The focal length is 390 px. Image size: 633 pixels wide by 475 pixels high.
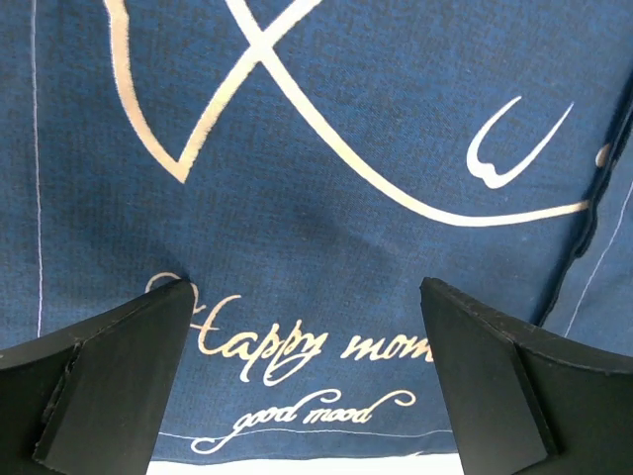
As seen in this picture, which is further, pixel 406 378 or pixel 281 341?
pixel 406 378

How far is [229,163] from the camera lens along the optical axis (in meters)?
0.13

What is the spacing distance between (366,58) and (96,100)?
8.3 cm

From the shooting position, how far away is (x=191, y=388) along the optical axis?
172 mm

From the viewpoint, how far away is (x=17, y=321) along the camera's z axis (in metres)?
0.14

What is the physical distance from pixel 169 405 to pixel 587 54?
0.22 metres

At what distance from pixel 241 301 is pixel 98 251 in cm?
5.5

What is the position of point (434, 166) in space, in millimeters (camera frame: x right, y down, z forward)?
(44, -29, 147)

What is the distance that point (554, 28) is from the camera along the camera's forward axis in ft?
0.43

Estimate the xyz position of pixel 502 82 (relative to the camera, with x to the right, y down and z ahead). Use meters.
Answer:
(0.066, -0.057, 0.137)

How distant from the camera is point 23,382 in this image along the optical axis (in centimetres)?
6.6

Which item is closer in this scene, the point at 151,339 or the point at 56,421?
the point at 56,421

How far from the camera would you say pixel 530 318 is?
0.20 meters

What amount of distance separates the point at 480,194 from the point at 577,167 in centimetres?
4.7

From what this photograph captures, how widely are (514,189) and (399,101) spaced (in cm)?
6.7

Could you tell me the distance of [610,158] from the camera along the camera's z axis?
16.5cm

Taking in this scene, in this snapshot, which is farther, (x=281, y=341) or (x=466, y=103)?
(x=281, y=341)

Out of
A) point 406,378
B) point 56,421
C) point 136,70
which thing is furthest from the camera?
point 406,378

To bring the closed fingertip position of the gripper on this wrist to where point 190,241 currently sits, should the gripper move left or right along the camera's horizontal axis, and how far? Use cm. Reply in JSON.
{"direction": "left", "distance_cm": 4.0}

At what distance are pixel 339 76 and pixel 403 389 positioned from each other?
0.16 meters

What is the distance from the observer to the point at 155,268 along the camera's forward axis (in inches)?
5.50

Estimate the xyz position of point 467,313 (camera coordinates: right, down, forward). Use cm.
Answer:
(3.9, 1.9, 10.2)

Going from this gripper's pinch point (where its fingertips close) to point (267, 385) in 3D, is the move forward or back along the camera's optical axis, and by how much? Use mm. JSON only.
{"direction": "forward", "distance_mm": 32}

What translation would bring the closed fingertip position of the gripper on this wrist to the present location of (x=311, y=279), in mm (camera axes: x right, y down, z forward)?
(2, -1, 10)

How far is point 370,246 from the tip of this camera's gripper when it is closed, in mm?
32

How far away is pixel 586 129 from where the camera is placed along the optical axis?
155 millimetres

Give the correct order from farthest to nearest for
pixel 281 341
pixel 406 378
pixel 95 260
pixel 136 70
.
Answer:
pixel 406 378 > pixel 281 341 > pixel 95 260 > pixel 136 70
